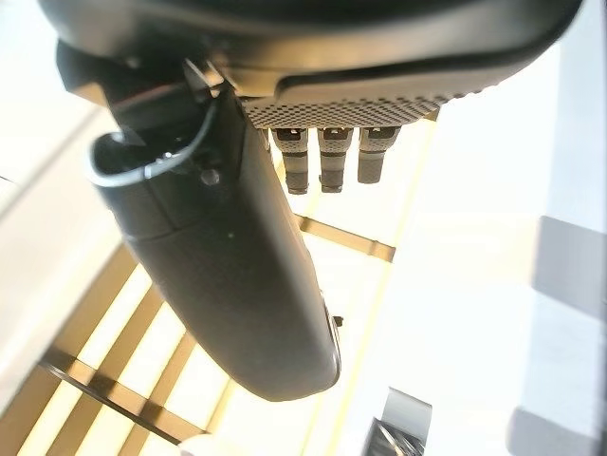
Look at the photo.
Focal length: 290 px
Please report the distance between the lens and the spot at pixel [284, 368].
8.2 cm

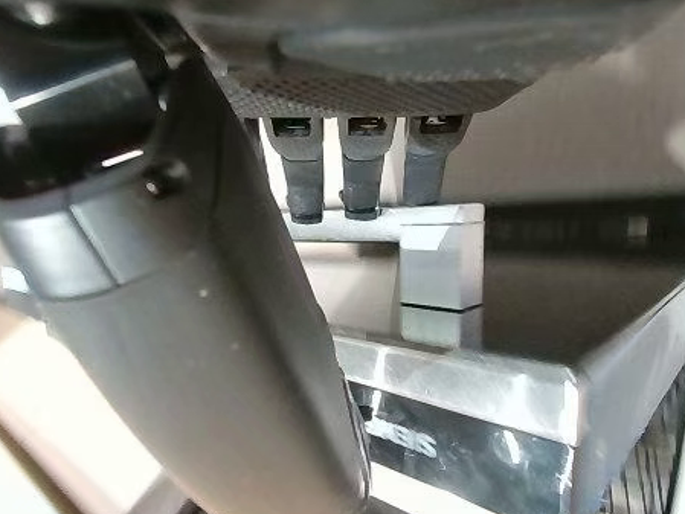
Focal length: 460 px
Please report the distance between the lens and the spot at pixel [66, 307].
5.9 cm

